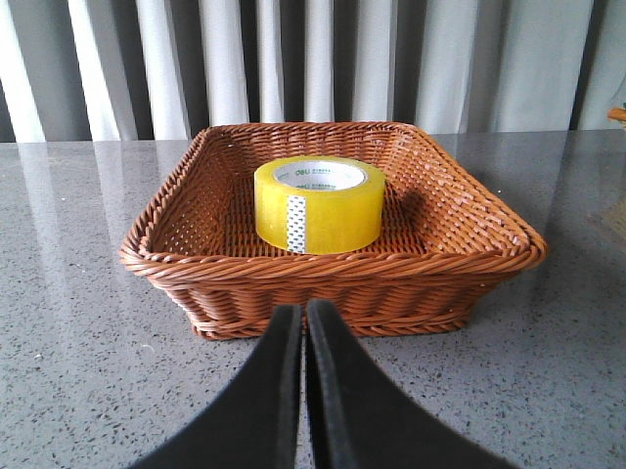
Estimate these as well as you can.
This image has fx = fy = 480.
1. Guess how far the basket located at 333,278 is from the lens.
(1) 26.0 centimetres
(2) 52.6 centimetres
1
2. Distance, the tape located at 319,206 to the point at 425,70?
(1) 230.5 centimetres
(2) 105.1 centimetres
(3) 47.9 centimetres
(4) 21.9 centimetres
3
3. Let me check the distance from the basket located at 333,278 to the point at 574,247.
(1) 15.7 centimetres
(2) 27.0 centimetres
2
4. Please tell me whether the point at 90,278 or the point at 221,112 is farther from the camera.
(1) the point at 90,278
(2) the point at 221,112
2
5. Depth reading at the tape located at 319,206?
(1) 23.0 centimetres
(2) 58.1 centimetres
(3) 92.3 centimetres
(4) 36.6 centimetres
4
